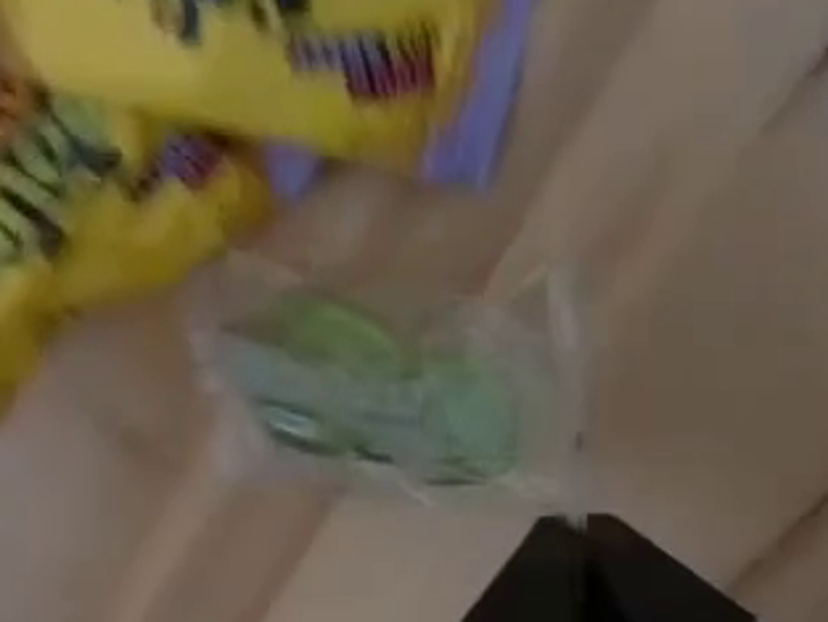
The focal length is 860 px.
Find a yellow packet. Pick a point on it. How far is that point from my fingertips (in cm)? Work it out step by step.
Where the fingertips would meet: at (566, 559), depth: about 11.0 cm
Yellow packet: at (273, 30), depth: about 10.9 cm
Forward = object depth - fingertip depth = 10.9 - 11.0 = -0.1 cm
Right of the fingertips: about -3.7 cm
Down from the fingertips: about -6.7 cm
Straight-line distance = sqrt(forward^2 + right^2 + down^2) = sqrt((-0.1)^2 + (-3.7)^2 + (-6.7)^2) = 7.7 cm
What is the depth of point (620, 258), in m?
0.115
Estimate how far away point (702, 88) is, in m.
0.107
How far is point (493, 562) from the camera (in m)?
0.131
